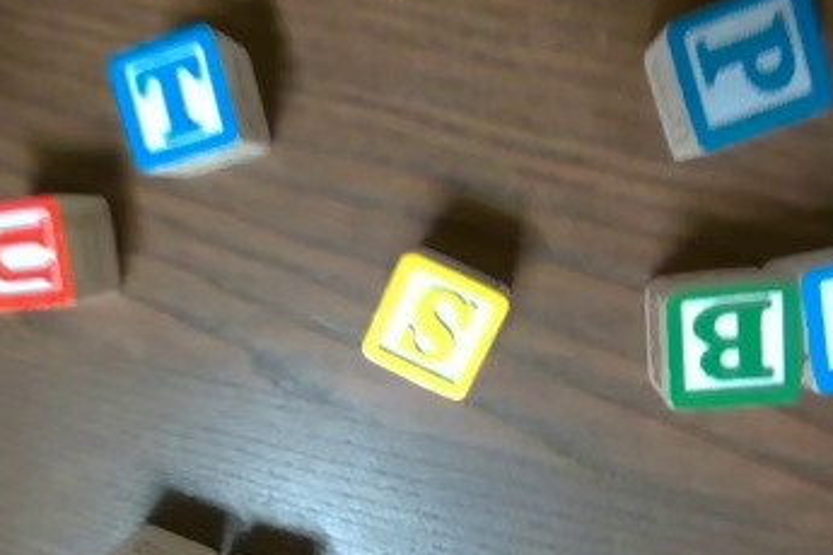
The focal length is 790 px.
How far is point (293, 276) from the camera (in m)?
0.24
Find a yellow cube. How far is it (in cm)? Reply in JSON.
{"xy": [440, 312], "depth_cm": 20.0}
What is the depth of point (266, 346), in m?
0.24
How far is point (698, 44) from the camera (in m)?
0.17
